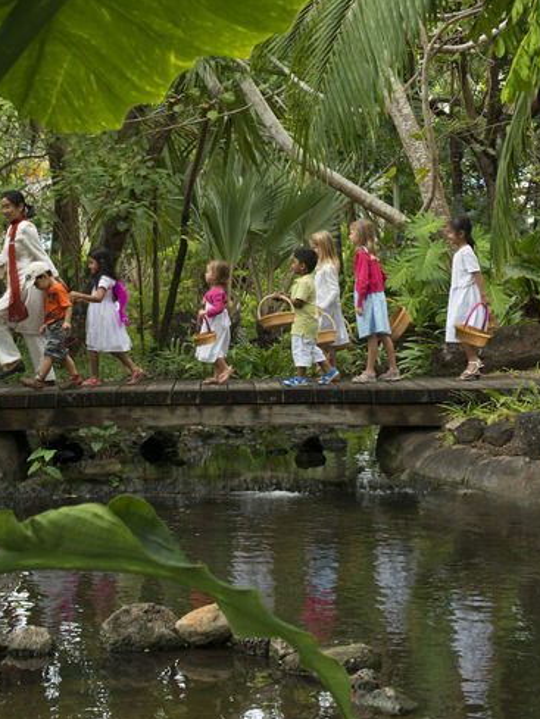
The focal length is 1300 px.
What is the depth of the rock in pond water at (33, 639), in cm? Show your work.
Endpoints: (5, 641), (54, 641)
Physical size: about 21.4 cm
Apparent size = 54 - 5 = 49 px
Depth = focal length * physical size / apparent size = 1300 * 21.4 / 49 = 567.8 cm
